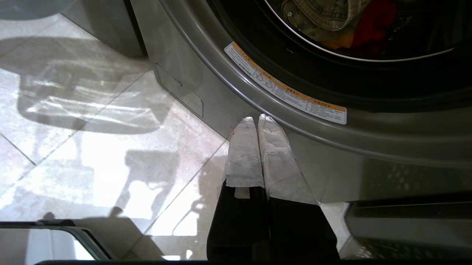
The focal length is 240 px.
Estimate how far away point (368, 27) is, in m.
0.496
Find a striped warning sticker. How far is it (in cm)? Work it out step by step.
Position in the image: (287, 88)
Opposite edges: (225, 51), (346, 123)
Apparent size = √((346 − 225)² + (123 − 51)²) = 141 px
True size ≈ 24.4 cm
Depth = focal length × true size / apparent size = 240 × 24.4 / 141 = 41.5 cm
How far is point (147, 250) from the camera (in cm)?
59.2
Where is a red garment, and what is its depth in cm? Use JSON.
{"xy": [375, 22], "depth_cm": 50.5}
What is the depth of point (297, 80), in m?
0.388
